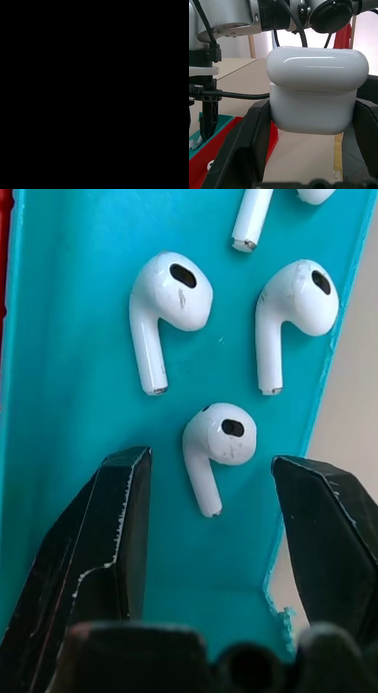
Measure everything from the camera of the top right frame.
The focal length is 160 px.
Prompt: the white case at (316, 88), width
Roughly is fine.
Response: 5 cm

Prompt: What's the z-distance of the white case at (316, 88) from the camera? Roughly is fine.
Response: 8 cm

